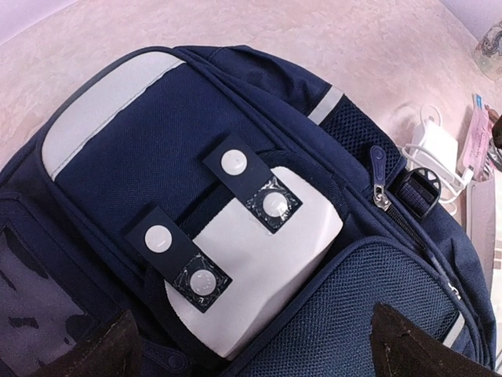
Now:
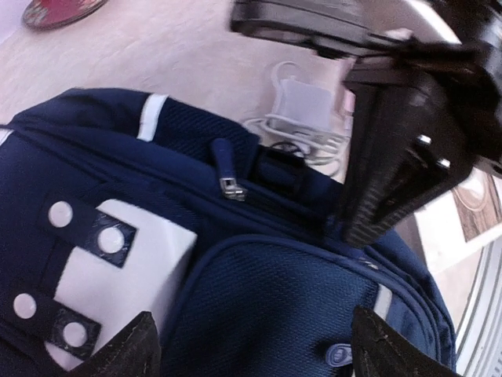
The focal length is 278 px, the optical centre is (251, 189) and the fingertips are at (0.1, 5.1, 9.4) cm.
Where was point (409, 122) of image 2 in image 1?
out of view
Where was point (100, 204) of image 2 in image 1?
[274, 168]
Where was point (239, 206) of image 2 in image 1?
[382, 214]
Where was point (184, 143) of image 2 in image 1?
[345, 140]
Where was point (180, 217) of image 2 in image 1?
[340, 206]
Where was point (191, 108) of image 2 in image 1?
[361, 113]
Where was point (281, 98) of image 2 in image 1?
[423, 134]
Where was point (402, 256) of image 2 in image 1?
[479, 298]
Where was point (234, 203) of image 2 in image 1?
[379, 210]
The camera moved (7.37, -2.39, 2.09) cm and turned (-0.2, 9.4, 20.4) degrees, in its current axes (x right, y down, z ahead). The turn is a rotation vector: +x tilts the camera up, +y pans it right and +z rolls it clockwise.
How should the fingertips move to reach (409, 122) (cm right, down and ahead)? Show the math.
Same point in image 1: out of view, so can't triangulate
Estimated depth ~ 9.9 cm
Right of the camera ~ 6.5 cm
Down from the camera ~ -2.7 cm
Offset = (right, down, depth) - fingertips = (6.5, -2.7, 9.9) - (0.1, 5.1, 9.4) = (6.4, -7.8, 0.5) cm
Between the fingers? no
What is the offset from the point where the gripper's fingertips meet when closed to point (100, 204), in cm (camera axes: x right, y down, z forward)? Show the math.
Same point in image 1: (274, 168)
Lens distortion: too large to triangulate
Estimated depth ~ 15.4 cm
Right of the camera ~ -9.3 cm
Down from the camera ~ 1.0 cm
Offset = (right, down, depth) - fingertips = (-9.3, 1.0, 15.4) - (0.1, 5.1, 9.4) = (-9.4, -4.1, 6.0) cm
Between the fingers? no
